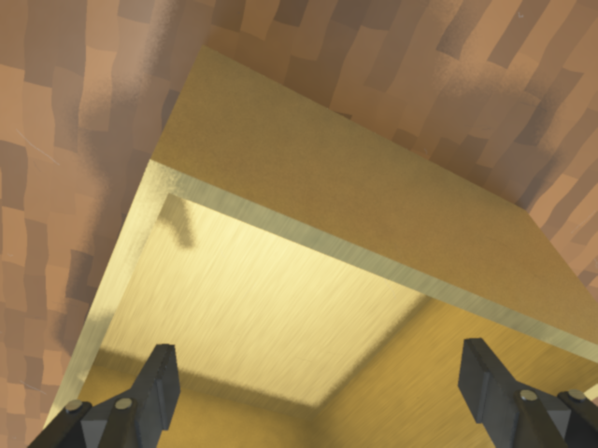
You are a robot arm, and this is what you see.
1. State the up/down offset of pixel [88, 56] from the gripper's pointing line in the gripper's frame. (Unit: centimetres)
11.2 centimeters up
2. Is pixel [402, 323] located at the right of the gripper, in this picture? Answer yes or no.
yes
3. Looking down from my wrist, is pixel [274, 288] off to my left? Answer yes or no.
yes
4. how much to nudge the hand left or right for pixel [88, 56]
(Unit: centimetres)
8.5 centimeters to the left
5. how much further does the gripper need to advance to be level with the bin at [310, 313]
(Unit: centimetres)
7.1 centimeters
